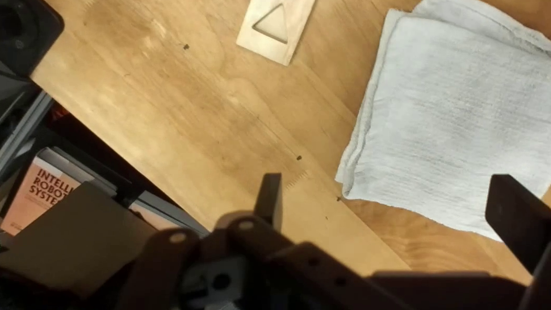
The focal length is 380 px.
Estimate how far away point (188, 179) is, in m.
0.43
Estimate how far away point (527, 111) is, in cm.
35.3
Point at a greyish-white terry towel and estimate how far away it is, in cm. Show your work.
Pixel: (481, 98)
Opposite edges: (442, 223), (507, 16)
Apparent span = √((507 − 442)² + (223 − 16)²) = 217 px
Physical span ≈ 21.0 cm
Depth = focal length × physical span ÷ apparent span = 380 × 21.0 ÷ 217 = 36.8 cm
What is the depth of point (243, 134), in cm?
40.7
